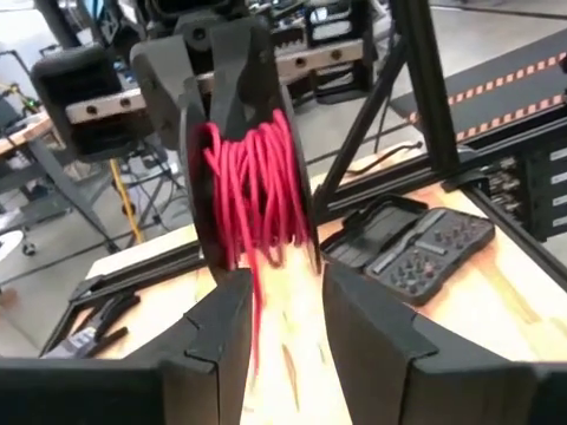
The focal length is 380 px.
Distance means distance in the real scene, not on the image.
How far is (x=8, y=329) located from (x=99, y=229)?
925 millimetres

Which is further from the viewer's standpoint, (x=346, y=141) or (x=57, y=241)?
(x=57, y=241)

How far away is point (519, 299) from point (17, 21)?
583.4 centimetres

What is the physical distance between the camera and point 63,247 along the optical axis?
346.7cm

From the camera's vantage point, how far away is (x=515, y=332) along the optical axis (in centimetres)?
39.1

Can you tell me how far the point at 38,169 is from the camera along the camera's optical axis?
3.247 metres

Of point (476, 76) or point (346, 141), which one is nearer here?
point (346, 141)

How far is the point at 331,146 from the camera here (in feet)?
9.803

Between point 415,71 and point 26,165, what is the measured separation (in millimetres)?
3746

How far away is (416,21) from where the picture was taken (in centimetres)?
52.7

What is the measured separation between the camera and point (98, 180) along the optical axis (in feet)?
10.925

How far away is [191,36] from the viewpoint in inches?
7.76

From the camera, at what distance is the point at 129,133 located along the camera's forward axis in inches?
8.86

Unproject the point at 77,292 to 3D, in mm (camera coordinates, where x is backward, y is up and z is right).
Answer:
(-773, -168, -434)

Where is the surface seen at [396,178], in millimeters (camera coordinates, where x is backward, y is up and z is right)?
(-690, 59, 197)

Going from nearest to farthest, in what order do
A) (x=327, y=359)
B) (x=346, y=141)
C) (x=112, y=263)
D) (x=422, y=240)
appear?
(x=327, y=359), (x=422, y=240), (x=346, y=141), (x=112, y=263)

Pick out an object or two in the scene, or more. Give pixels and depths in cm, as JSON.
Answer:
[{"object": "coil", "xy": [253, 194], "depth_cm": 13.0}]

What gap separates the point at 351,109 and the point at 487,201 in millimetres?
3122
